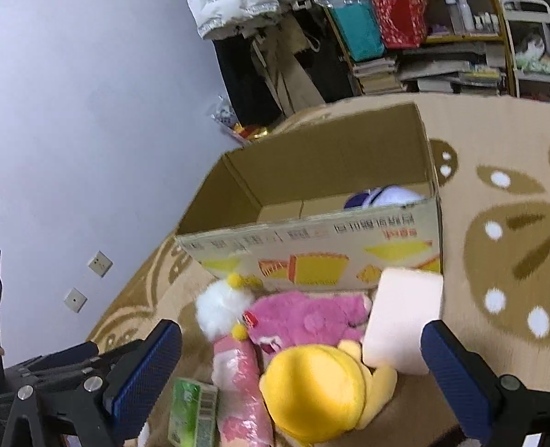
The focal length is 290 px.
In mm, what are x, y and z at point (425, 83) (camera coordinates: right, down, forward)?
(606, -596, 963)

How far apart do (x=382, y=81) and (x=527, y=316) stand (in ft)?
3.75

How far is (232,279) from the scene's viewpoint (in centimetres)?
27.2

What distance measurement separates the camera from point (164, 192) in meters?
1.27

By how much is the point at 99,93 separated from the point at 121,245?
26.82 inches

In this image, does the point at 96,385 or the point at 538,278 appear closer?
the point at 96,385

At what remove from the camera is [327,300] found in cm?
23.7

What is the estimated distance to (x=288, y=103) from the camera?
1.24 metres

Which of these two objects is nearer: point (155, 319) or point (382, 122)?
point (382, 122)

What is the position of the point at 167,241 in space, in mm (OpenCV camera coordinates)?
(-215, 35, 541)

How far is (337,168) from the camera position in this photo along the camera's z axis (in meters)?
0.33

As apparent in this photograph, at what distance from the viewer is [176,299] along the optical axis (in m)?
0.38

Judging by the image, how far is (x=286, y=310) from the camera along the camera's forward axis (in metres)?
0.24

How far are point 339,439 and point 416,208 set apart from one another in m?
0.18

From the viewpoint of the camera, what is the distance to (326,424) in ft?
0.51

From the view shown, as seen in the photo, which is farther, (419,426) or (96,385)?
(419,426)

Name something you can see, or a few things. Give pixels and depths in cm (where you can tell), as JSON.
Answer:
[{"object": "box", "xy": [317, 248], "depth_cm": 22.7}, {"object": "carpet", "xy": [534, 303], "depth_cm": 15.8}, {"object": "yellow plush", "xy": [321, 391], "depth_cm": 16.5}, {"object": "swiss-roll cushion", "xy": [405, 320], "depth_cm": 17.5}, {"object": "purple-and-white plush", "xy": [388, 197]}]

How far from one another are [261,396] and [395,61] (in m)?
1.21
